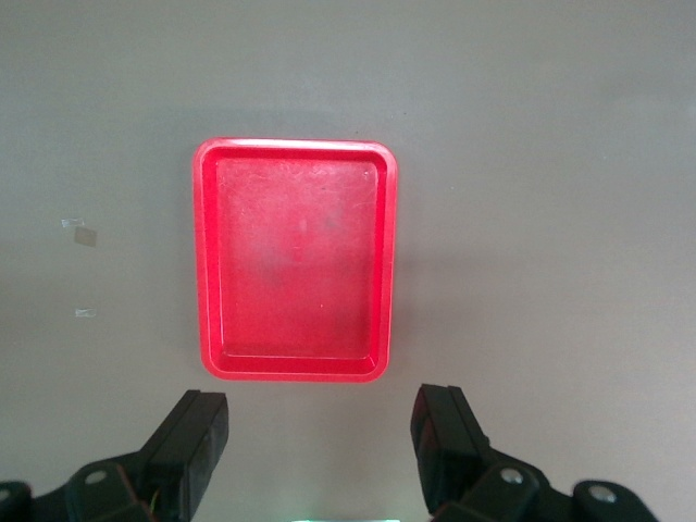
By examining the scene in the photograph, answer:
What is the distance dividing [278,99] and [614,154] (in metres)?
0.46

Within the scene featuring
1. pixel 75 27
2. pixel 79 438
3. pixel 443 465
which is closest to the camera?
pixel 443 465

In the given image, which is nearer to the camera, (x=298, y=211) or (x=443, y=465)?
(x=443, y=465)

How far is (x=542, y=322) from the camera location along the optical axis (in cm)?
61.7

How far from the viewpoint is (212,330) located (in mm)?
594

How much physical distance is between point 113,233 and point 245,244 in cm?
18.5

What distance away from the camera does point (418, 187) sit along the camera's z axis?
0.58 metres

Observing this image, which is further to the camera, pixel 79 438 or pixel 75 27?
pixel 79 438

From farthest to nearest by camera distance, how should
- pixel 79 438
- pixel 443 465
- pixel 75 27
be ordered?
pixel 79 438, pixel 75 27, pixel 443 465

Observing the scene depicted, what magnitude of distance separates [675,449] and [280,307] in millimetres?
662

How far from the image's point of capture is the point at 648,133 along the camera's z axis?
566 millimetres

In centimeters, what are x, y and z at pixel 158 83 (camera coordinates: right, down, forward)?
(-25.3, -23.6, 54.8)

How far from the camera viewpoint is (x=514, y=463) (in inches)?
5.89

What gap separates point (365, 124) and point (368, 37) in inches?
4.27

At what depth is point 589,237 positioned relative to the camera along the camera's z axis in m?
0.59

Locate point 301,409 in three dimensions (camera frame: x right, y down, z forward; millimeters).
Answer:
(-75, 224, 640)

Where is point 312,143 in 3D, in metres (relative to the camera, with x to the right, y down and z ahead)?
(-0.049, -0.155, 0.546)

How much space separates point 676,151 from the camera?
571 mm

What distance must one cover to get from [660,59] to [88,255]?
2.690 feet

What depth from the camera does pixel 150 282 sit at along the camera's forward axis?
1.966ft

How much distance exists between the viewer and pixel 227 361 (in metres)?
0.61

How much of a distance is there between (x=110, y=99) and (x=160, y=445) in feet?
1.76

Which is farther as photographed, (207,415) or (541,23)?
(541,23)
